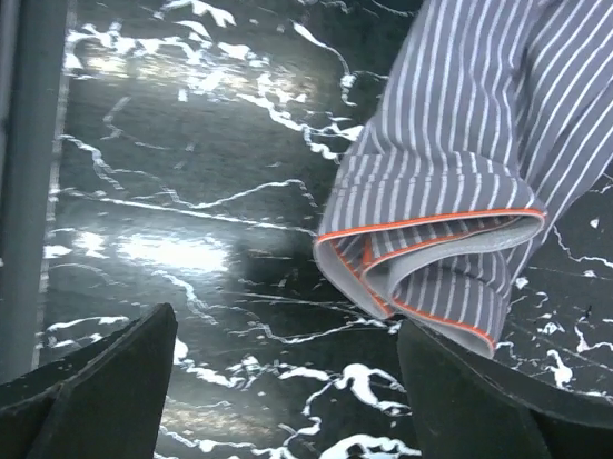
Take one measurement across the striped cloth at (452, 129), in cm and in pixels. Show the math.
True size ≈ 10.4 cm
Endpoints: (384, 94), (578, 196)
Size in pixels = √((578 - 384)² + (196 - 94)²) = 219 px
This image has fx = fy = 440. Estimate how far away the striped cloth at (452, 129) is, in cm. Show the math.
Distance = focal length · true size / size in pixels = 440 · 10.4 / 219 = 20.9 cm
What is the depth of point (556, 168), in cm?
20.4
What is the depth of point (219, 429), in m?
0.242
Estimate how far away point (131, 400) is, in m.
0.106
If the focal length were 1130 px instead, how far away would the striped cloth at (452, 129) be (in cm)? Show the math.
Distance = focal length · true size / size in pixels = 1130 · 10.4 / 219 = 53.7 cm
